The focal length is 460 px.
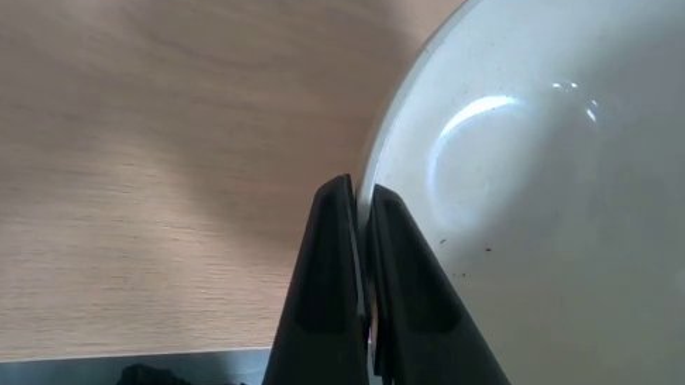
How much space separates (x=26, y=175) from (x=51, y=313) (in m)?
0.046

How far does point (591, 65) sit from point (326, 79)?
0.112 metres

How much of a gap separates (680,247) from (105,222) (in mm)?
202

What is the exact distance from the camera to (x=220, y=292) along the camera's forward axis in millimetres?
178

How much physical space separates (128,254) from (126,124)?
0.154 ft

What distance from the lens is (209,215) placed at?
6.96 inches

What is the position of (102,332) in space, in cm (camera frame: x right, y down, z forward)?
(-8.5, 4.9, 15.4)

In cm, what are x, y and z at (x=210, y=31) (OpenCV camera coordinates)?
(-5.5, -6.6, 19.0)

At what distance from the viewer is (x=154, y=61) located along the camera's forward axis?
0.173 m

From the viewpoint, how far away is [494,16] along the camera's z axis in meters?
0.133

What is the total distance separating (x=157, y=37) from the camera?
0.577ft

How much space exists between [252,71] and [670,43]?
0.150 meters

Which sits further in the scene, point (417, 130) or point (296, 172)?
point (296, 172)

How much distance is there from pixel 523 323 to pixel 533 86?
8.3cm

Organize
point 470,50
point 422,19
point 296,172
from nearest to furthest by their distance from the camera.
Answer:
point 470,50
point 296,172
point 422,19

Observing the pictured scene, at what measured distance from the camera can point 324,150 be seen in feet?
0.705

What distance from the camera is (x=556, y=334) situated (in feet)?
0.534

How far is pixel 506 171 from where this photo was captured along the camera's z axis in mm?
170

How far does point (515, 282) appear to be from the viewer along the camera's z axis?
170 mm

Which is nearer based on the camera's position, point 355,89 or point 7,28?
point 7,28

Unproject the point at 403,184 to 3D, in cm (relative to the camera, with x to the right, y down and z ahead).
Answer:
(2.0, -0.3, 15.0)

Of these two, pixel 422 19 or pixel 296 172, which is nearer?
pixel 296 172

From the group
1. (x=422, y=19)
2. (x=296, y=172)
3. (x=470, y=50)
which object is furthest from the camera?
(x=422, y=19)
